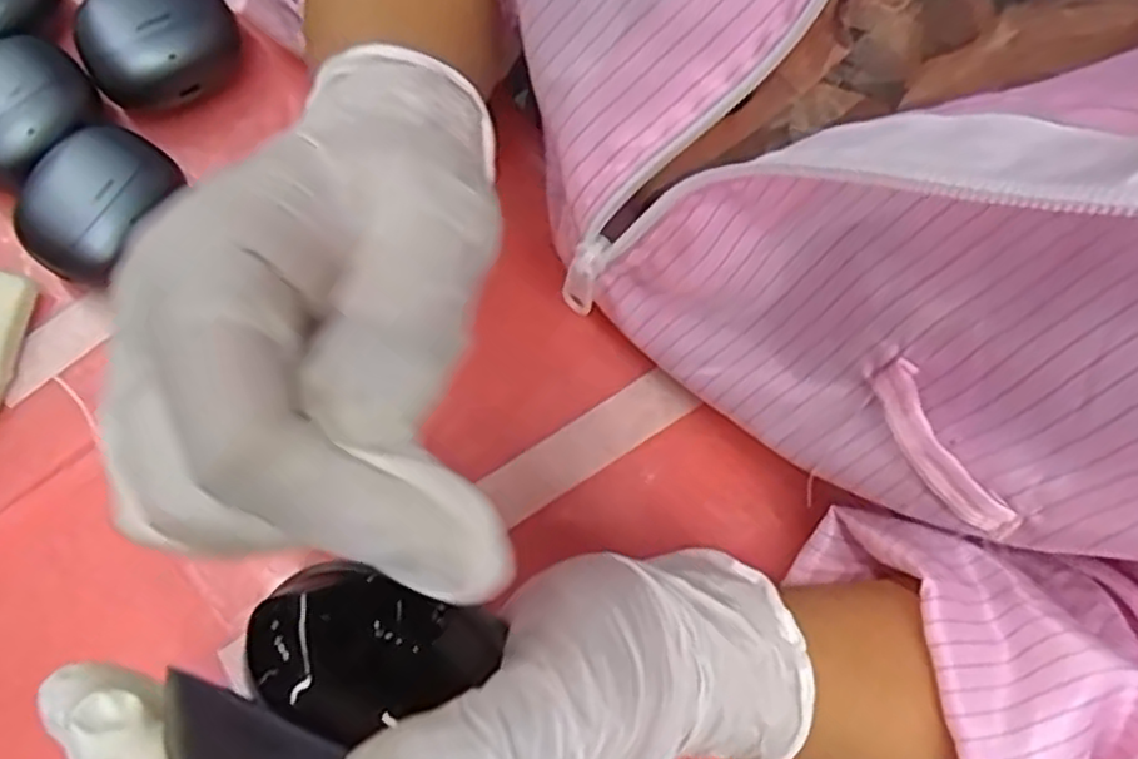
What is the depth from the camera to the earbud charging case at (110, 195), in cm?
30.1
